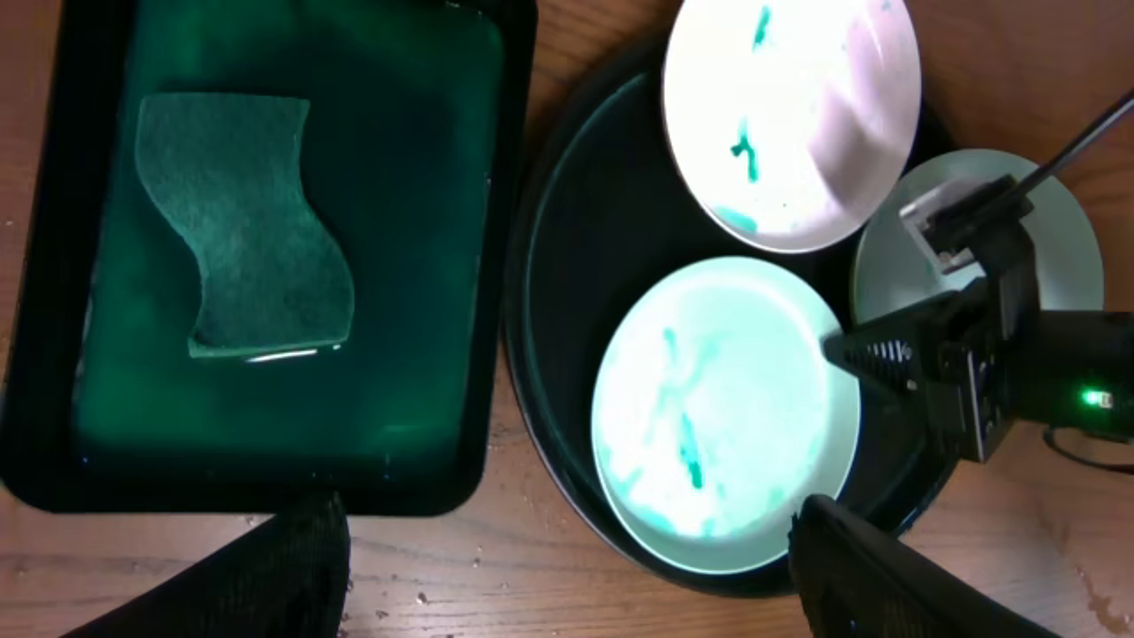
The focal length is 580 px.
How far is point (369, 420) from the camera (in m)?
0.29
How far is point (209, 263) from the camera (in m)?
0.27
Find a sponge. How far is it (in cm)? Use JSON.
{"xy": [218, 139], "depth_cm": 26.9}
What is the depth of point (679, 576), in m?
0.34
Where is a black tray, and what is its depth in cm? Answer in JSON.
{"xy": [615, 227], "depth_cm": 33.4}
